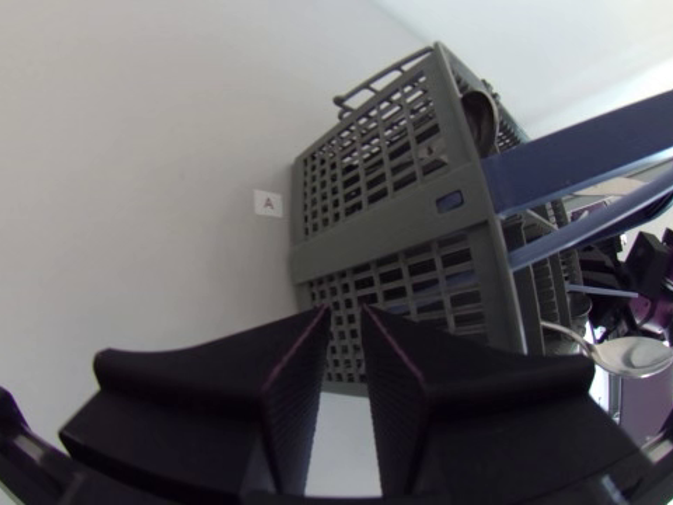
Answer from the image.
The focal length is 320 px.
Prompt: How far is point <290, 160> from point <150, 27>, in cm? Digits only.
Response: 14.0

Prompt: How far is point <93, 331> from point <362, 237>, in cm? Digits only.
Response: 12.5

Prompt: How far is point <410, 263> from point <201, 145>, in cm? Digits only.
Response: 12.8

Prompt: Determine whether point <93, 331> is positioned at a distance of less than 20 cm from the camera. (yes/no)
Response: Yes

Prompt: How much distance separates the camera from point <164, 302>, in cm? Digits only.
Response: 13.0

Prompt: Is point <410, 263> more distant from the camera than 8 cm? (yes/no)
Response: Yes

